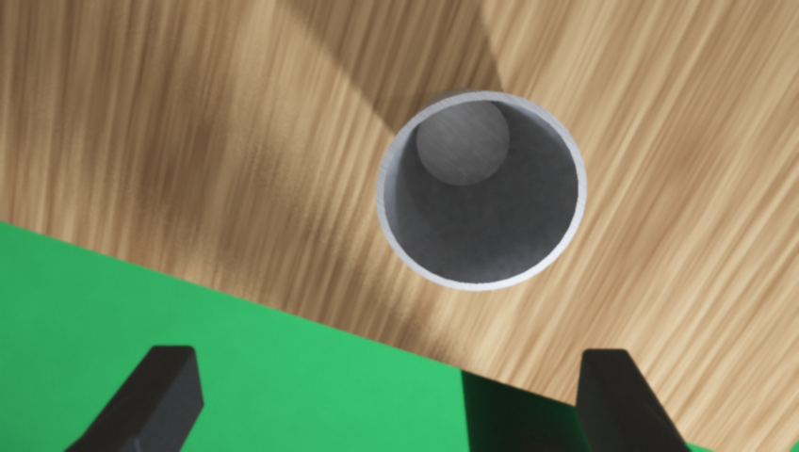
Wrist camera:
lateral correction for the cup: 1.7 in right
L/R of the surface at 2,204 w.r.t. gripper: left
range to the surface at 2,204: 12.9 in
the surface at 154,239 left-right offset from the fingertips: 6.0 in left
